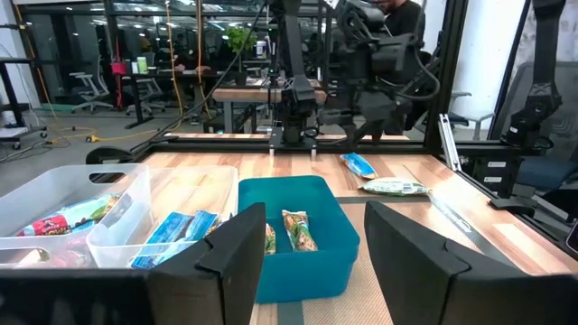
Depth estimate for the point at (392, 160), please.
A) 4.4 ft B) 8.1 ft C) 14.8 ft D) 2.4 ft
D
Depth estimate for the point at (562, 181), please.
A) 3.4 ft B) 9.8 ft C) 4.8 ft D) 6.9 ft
C
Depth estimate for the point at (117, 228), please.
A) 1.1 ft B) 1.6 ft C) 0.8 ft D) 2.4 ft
A
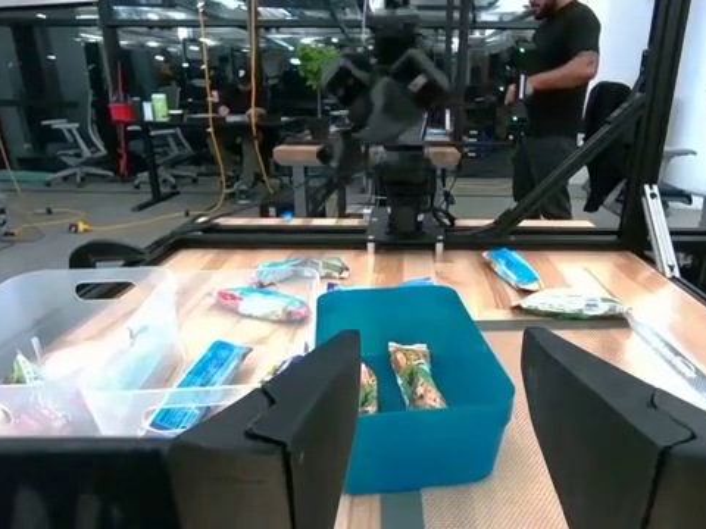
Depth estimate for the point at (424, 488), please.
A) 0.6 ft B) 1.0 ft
B
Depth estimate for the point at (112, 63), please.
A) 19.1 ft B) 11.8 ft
B
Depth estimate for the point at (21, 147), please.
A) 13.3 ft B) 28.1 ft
A
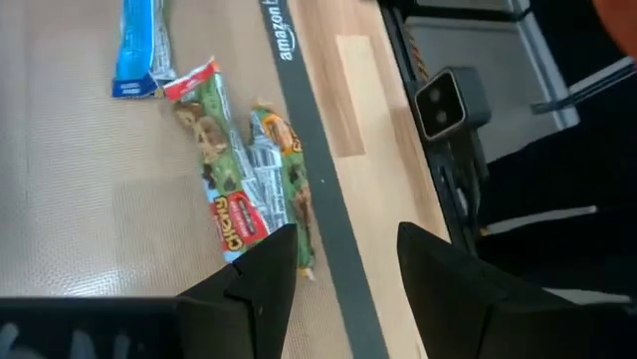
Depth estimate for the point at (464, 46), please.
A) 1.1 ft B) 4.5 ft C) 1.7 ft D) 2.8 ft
B
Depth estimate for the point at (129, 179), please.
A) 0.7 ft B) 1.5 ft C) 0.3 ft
A
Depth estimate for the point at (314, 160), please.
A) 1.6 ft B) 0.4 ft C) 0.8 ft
C
